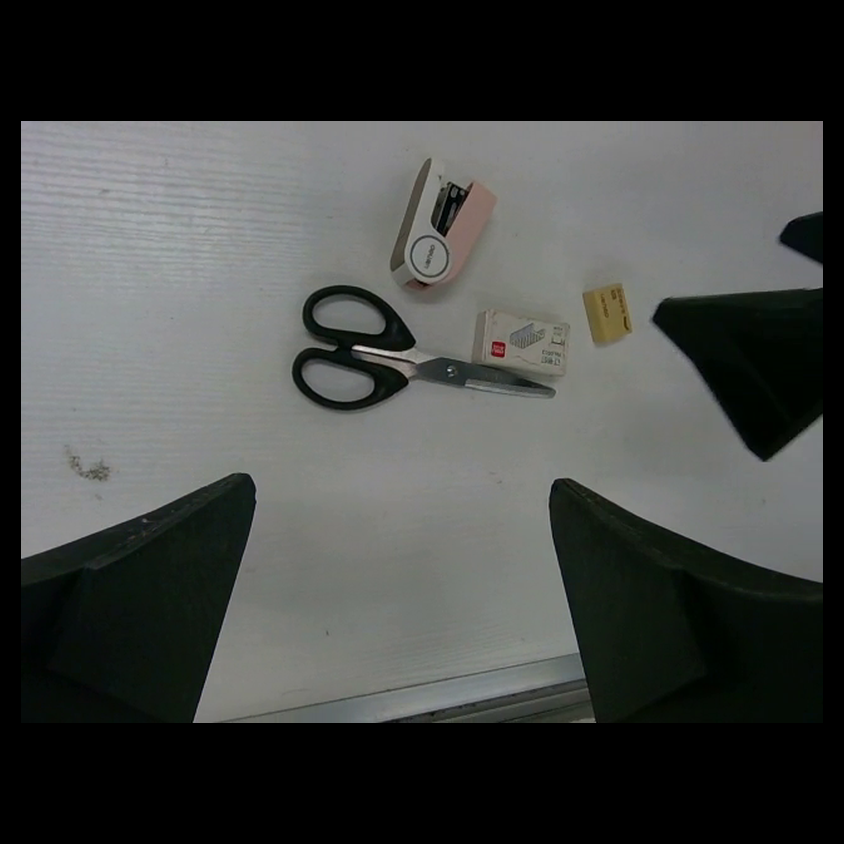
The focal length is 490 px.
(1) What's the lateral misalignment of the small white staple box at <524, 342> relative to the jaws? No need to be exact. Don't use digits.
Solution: Sixty-five millimetres right.
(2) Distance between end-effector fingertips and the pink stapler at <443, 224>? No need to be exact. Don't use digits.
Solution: One hundred sixty-three millimetres.
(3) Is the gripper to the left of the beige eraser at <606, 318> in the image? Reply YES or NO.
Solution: YES.
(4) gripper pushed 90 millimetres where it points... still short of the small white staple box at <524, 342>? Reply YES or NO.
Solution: YES.
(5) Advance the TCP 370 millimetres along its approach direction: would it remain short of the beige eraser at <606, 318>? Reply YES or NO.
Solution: NO.
